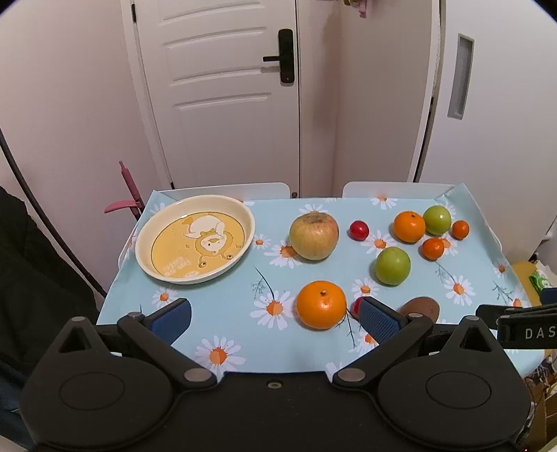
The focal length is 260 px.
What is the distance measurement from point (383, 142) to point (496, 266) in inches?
18.92

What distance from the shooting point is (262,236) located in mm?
443

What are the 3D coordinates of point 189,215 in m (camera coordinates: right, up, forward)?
(-0.171, 0.022, 0.482)

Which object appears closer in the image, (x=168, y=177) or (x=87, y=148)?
(x=87, y=148)

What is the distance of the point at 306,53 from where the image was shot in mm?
1031

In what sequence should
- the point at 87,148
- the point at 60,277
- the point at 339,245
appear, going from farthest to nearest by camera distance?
the point at 87,148 > the point at 60,277 > the point at 339,245

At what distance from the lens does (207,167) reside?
144.2 centimetres

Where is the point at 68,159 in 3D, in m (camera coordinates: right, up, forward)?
(-0.741, 0.249, 0.678)

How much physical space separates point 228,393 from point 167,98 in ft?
4.677

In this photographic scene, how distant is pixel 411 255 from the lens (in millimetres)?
396

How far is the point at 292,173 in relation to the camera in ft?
4.854

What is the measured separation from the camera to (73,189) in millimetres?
719

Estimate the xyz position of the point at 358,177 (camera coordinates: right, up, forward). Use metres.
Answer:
(0.320, 0.197, 0.997)

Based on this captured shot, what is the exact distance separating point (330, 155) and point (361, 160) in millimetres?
487

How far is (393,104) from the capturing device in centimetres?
59.2

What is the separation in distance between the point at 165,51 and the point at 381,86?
1.024 m

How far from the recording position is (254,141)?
1344 millimetres

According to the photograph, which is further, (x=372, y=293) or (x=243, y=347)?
(x=372, y=293)

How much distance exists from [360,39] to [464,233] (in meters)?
0.758

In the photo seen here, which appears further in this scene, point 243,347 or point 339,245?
point 339,245

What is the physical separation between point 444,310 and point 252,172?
1.298 meters

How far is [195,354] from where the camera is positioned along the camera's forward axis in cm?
28.5

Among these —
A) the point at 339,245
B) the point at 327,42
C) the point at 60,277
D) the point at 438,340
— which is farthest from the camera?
the point at 327,42
